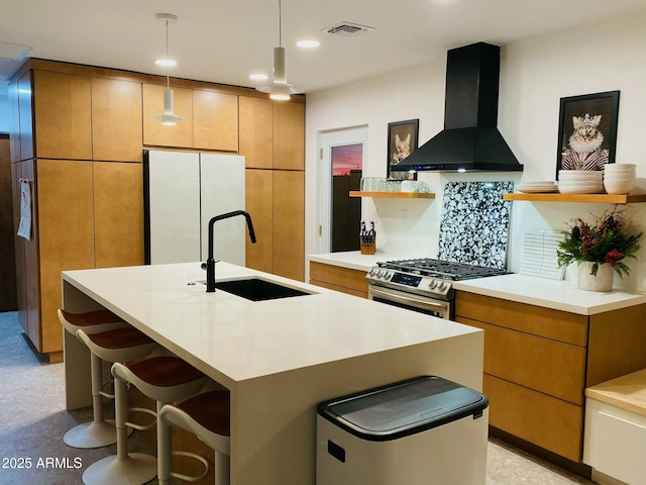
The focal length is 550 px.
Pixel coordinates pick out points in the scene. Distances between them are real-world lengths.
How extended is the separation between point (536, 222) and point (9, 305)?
19.6 feet

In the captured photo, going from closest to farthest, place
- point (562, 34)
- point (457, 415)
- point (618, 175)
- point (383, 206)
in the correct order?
point (457, 415) < point (618, 175) < point (562, 34) < point (383, 206)

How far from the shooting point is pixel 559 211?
11.8 ft

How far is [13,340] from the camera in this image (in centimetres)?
534

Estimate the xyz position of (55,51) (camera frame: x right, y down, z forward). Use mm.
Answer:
(-2065, -1474, 4215)

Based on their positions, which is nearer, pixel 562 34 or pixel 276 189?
pixel 562 34

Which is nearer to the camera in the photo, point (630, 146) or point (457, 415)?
point (457, 415)

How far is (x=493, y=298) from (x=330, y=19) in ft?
6.44

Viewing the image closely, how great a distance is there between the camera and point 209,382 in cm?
238

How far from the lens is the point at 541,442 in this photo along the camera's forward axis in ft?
10.0

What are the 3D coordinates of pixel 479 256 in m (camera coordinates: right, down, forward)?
(1.17, 0.10, 4.09)

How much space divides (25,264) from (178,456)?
324cm

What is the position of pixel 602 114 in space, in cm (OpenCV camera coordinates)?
(170, -78, 333)

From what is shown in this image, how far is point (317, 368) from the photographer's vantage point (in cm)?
172

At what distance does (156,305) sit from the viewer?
8.39 feet

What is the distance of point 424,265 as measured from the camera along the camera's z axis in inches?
159

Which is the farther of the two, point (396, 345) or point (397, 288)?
point (397, 288)

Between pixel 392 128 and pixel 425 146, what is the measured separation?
0.76 meters

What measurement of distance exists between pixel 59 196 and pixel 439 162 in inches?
124

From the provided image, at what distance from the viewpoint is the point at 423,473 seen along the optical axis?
1.65m

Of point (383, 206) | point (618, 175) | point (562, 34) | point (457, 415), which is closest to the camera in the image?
point (457, 415)

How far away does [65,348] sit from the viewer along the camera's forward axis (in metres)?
3.66

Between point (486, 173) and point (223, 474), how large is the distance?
300 cm
